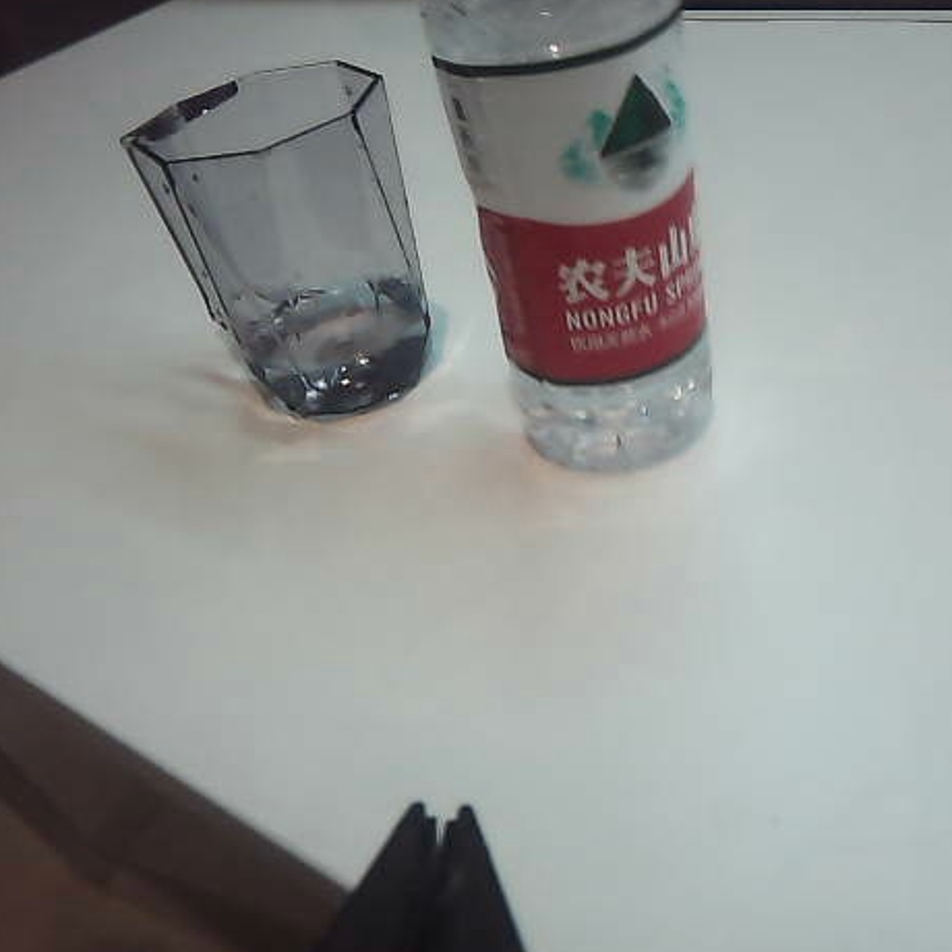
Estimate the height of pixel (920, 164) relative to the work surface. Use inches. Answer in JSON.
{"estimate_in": 0.0}
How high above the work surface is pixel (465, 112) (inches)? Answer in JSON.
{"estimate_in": 4.5}
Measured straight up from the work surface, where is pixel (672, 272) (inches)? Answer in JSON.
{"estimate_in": 2.5}
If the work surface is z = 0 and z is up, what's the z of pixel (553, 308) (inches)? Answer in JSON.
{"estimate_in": 2.4}
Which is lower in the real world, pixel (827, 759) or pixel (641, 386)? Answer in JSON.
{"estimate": "pixel (827, 759)"}
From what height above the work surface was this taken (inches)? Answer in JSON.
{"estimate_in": 7.6}
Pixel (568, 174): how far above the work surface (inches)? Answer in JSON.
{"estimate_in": 3.9}
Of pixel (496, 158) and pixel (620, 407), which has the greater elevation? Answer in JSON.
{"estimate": "pixel (496, 158)"}
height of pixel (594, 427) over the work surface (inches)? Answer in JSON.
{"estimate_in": 0.7}
